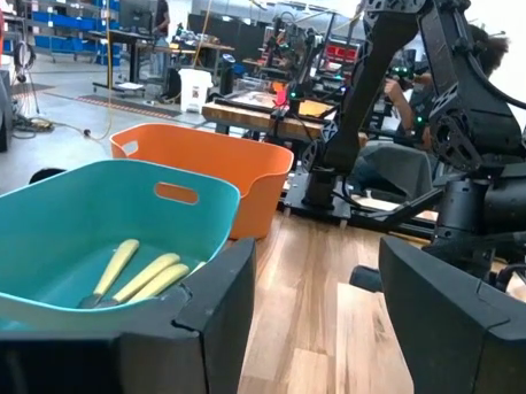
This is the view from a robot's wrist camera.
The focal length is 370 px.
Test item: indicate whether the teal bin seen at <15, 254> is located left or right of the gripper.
My answer: left.

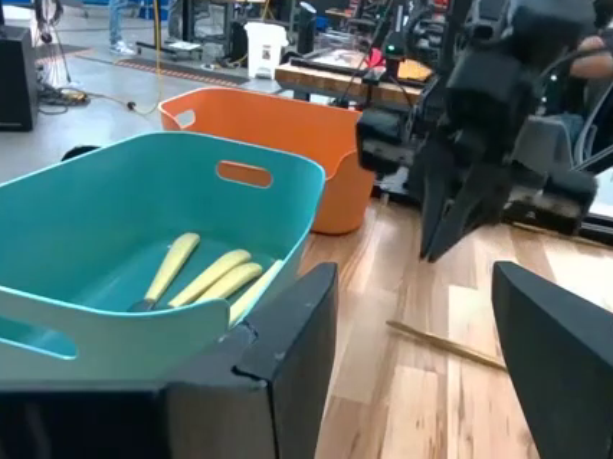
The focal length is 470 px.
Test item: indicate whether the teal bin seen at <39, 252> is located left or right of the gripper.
My answer: left.

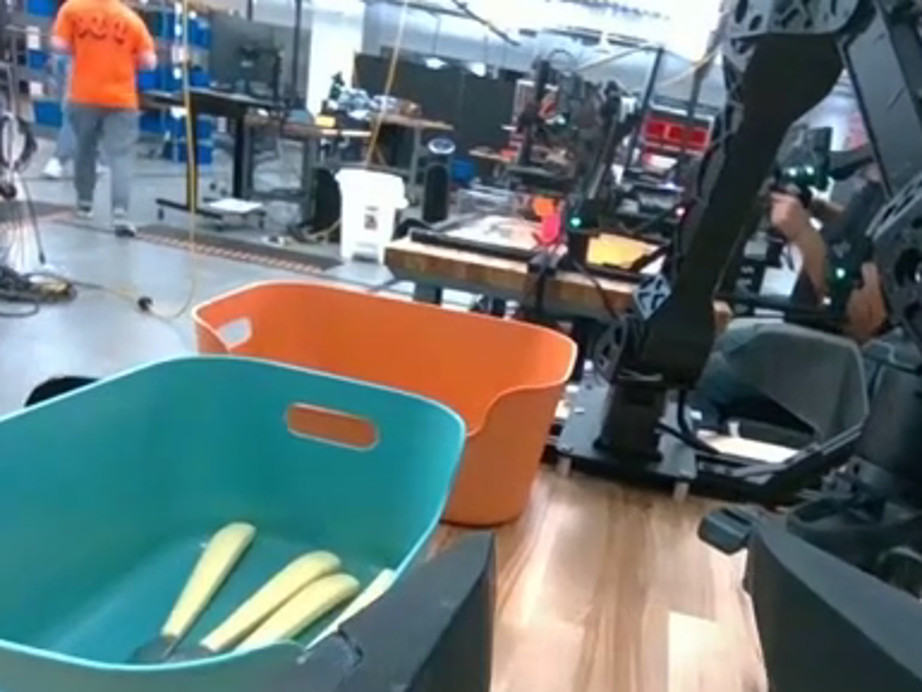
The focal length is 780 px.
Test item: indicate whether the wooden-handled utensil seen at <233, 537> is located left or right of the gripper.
My answer: left.

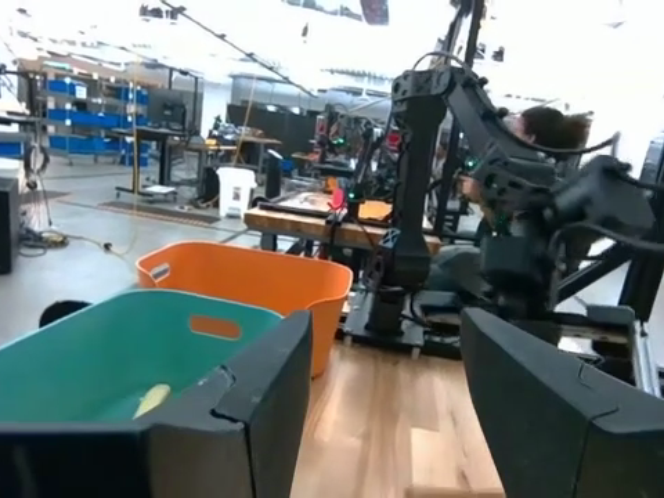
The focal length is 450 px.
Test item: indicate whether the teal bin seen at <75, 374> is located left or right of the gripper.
My answer: left.

